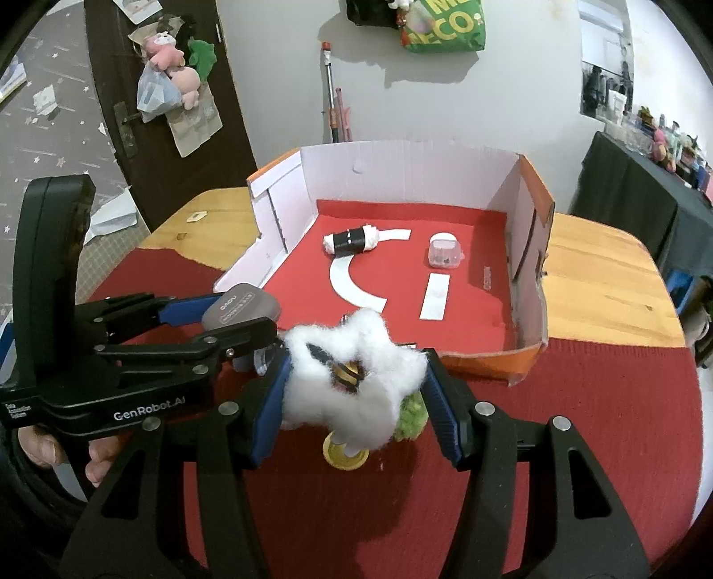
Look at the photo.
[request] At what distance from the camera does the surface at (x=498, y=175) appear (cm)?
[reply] 26.0 centimeters.
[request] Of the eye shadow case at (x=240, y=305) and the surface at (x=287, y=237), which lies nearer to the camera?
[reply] The eye shadow case at (x=240, y=305).
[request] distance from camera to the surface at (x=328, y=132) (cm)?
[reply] 126.6 centimeters.
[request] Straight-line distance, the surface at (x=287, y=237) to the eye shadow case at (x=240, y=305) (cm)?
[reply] 18.7 centimeters.
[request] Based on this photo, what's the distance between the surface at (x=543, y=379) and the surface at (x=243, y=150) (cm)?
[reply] 174.2 centimeters.
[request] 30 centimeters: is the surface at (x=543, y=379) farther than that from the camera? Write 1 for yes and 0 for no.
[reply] 0
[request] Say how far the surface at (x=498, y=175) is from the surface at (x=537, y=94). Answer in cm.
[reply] 103.4 centimeters.
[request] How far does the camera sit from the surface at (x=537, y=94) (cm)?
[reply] 74.9 centimeters.
